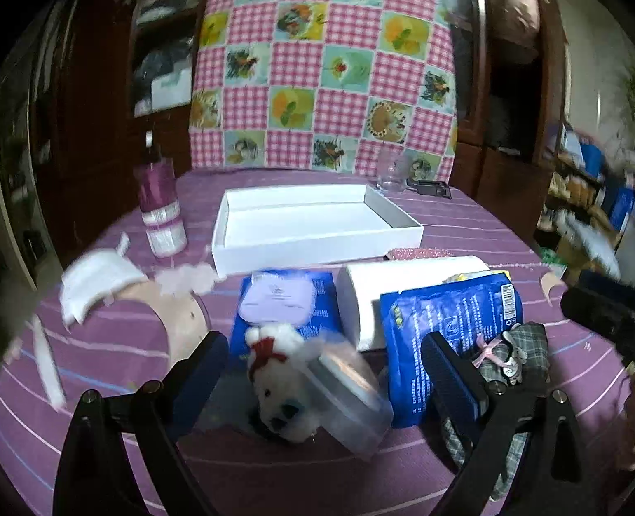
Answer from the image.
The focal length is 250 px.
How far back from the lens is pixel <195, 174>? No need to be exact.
66 cm
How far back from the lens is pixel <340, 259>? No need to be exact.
31 cm
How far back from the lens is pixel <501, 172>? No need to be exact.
63 cm
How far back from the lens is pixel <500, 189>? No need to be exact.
67 cm
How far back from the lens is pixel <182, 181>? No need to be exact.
61 cm
